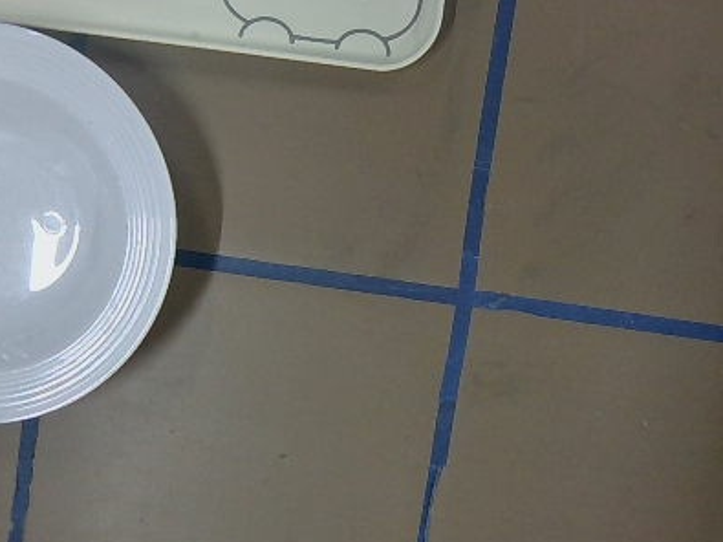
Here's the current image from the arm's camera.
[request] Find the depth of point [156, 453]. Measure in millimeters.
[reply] 521 mm.
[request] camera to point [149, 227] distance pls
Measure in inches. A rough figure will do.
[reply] 19 in.
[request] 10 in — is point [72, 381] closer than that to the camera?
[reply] No.
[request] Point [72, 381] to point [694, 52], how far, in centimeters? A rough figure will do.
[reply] 41 cm.
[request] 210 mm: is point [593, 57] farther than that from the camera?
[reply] Yes.
